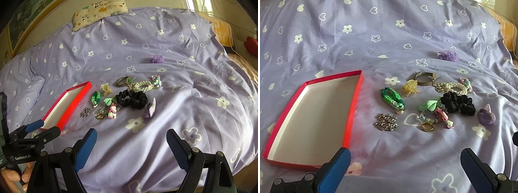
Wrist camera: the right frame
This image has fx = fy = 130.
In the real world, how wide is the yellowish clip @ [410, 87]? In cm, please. 4.1 cm
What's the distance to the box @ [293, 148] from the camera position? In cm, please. 19.5 cm
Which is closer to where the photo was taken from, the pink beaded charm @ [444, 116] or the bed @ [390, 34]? the pink beaded charm
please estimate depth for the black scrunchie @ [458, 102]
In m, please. 0.290 m
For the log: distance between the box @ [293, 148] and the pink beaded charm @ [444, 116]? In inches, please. 12.6 in
